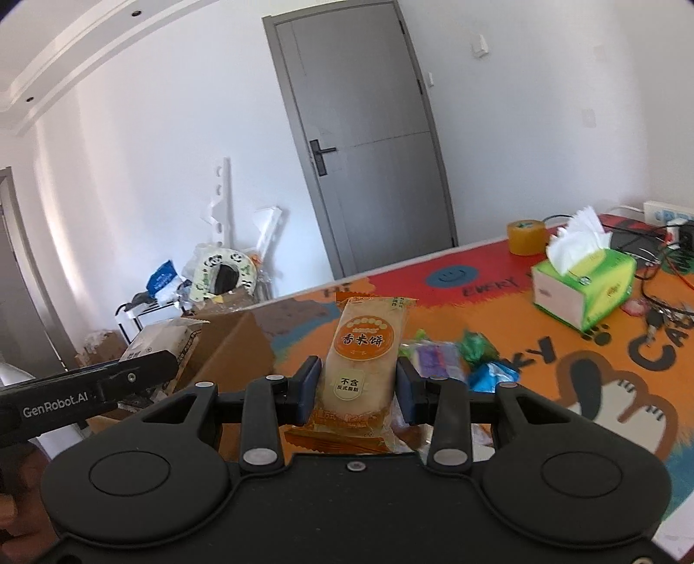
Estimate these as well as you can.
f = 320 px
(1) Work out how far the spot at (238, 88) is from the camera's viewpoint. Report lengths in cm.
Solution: Somewhere near 163.6 centimeters.
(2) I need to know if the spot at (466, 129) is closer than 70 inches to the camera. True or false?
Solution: true
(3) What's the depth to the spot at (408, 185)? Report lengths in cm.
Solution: It's about 197.6 centimeters away.
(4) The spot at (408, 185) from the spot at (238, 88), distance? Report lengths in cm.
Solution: About 124.7 centimeters apart.
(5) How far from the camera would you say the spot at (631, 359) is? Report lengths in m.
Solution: 0.250 meters, roughly.
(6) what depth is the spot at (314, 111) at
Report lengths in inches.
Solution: The depth is 68.9 inches.
